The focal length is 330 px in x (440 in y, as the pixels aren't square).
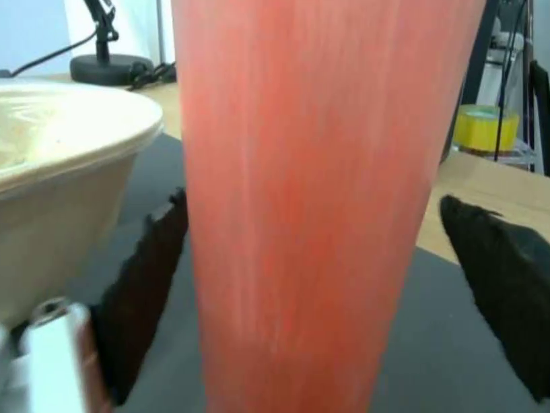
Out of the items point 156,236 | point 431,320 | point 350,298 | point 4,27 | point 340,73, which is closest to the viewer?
point 340,73

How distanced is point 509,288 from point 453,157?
389 millimetres

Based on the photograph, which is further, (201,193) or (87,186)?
(87,186)

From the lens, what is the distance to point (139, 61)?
2.141 feet

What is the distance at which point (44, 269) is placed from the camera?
155mm

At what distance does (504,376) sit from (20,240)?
0.245 meters

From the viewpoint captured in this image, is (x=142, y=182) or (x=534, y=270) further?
(x=142, y=182)

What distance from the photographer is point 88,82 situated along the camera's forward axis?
60.9 centimetres

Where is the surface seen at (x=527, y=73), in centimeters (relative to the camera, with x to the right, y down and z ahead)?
(144.1, -57.2, 177.3)

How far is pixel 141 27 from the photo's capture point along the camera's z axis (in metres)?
0.809

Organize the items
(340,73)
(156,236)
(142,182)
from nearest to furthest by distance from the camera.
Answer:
(340,73), (156,236), (142,182)

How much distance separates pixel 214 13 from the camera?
0.062m

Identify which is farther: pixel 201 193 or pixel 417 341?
pixel 417 341

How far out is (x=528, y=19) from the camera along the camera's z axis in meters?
1.779

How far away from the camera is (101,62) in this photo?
2.107 ft

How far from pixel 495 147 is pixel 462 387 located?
0.551 meters

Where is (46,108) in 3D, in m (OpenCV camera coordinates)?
(-0.163, -0.052, 0.239)

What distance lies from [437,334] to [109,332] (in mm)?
190

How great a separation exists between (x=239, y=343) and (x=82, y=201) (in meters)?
0.114

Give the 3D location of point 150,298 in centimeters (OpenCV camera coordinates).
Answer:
(-3.6, 2.0, 9.6)

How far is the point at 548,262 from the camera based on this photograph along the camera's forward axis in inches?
3.22

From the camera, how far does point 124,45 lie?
865mm
